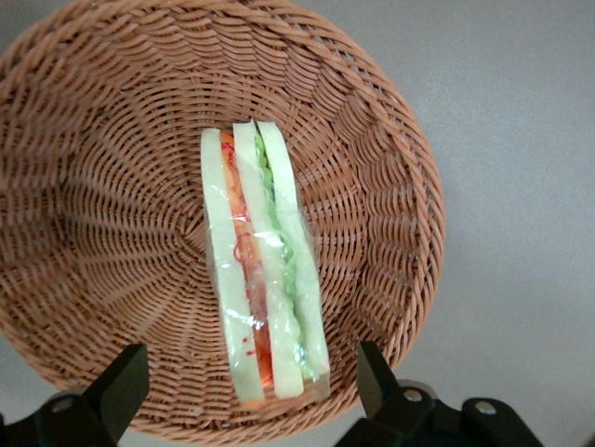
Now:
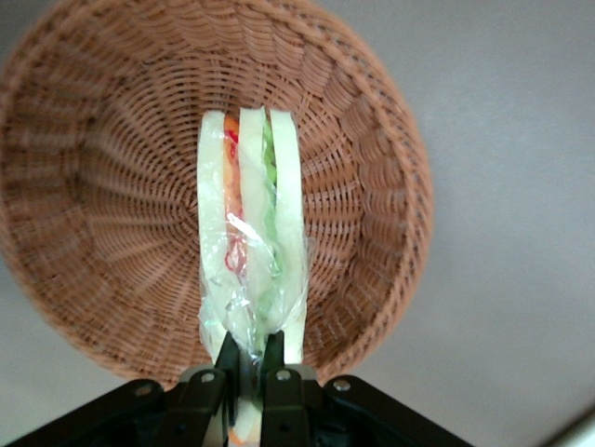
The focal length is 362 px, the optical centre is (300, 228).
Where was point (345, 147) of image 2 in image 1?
[341, 151]
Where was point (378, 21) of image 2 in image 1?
[359, 18]
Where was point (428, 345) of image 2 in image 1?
[453, 348]
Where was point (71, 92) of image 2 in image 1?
[47, 128]
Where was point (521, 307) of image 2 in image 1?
[545, 296]
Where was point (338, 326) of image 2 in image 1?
[358, 340]
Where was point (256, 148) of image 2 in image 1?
[250, 155]
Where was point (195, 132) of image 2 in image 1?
[183, 154]
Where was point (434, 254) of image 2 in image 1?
[448, 251]
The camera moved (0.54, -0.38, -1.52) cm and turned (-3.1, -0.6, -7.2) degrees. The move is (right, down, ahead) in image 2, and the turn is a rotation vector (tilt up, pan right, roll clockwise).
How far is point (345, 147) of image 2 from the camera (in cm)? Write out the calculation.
Same point in image 1: (341, 151)
Lens distortion: small
Without the rotation = (341, 151) rotated by (3.1, 0.6, 7.2) degrees = (356, 136)
Disparity in x = 356 - 345 = 11 px
Pixels from centre = 356 - 300 = 56 px
Depth = (focal length * move right - pixels from centre * move ahead) / disparity = (362 * 0.54 - 56 * (-1.52)) / 11 = (195.48 - (-85.12)) / 11 = 280.6 / 11 = 25.5 cm
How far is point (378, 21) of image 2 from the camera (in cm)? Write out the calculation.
Same point in image 1: (359, 18)
Lens distortion: small
Without the rotation = (359, 18) rotated by (3.1, 0.6, 7.2) degrees = (393, 0)
Disparity in y = 0 - 21 = -21 px
Pixels from centre = 0 - 228 = -228 px
Depth = (focal length * move down - pixels from centre * move ahead) / disparity = (362 * (-0.38) - (-228) * (-1.52)) / (-21) = (-137.56 - 346.56) / (-21) = -484.12 / (-21) = 23.1 cm
